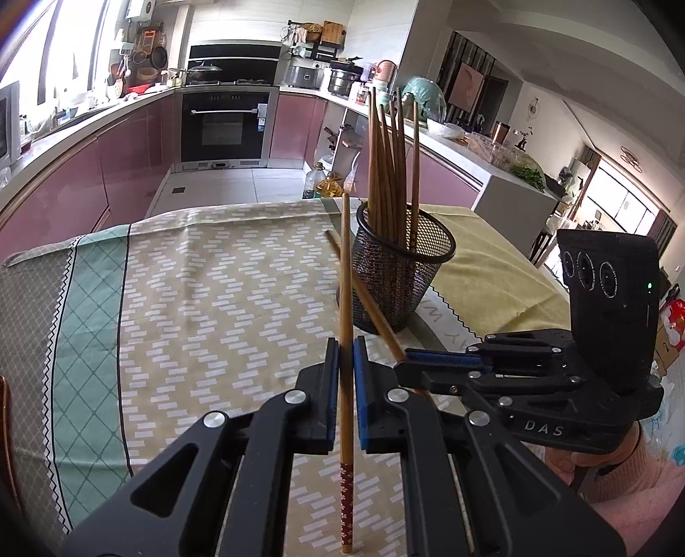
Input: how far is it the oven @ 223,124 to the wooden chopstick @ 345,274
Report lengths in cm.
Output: approx. 230.7 centimeters
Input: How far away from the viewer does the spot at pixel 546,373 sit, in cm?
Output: approx. 12.5 centimeters
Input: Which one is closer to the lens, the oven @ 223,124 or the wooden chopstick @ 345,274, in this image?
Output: the wooden chopstick
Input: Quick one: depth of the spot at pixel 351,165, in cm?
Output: approx. 164.0 centimeters
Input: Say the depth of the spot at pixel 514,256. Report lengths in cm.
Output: approx. 44.3 centimeters
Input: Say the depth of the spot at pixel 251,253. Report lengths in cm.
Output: approx. 28.3 centimeters
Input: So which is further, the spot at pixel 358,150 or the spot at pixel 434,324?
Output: the spot at pixel 358,150
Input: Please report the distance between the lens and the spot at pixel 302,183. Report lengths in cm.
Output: approx. 213.6 centimeters
